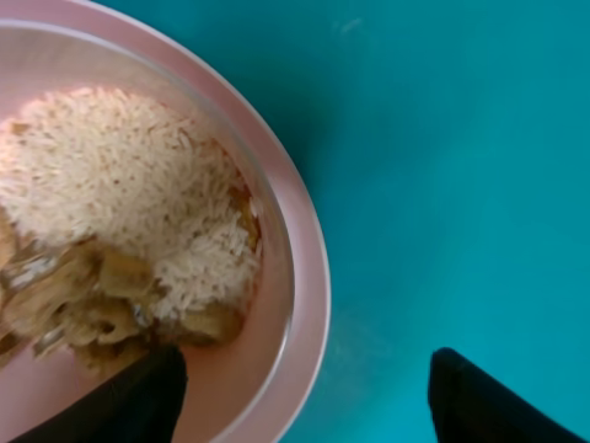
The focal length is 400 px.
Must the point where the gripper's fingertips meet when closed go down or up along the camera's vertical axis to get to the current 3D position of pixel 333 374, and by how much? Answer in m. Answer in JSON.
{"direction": "down", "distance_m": 0.031}

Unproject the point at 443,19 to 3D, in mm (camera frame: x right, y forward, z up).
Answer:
(50, 133, 69)

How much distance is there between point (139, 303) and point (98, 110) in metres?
0.061

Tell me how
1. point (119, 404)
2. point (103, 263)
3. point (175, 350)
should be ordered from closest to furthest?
point (119, 404), point (175, 350), point (103, 263)

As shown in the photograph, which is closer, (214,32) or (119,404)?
(119,404)

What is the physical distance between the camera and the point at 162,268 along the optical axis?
0.131 metres

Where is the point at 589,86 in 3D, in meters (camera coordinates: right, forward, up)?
(0.106, 0.139, 0.049)

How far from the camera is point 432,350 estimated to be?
0.166m

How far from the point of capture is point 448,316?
6.39 inches

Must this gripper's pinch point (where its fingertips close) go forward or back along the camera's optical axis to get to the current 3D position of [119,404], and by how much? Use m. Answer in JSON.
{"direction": "back", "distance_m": 0.029}

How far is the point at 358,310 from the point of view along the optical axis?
0.161 metres

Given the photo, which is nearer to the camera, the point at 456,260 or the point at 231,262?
the point at 231,262

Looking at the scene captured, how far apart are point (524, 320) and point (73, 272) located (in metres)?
0.171

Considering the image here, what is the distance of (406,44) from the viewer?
13.6cm

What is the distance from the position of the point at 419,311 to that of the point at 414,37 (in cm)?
10.4

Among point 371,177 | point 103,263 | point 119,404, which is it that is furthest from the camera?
point 371,177

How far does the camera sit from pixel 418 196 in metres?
0.149

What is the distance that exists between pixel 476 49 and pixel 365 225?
0.073 m

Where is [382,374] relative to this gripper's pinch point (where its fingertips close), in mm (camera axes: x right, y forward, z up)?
(35, 74, -31)

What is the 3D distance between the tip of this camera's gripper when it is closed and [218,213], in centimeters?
5.7

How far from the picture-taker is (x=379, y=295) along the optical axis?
0.160 m

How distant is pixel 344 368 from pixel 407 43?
12.9 centimetres

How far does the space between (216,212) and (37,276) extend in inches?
2.32

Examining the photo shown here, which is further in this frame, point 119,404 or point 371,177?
point 371,177

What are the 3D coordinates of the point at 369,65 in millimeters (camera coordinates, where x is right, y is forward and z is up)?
(26, 137, 54)

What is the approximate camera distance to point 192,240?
13.1cm

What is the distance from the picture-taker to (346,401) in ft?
0.566
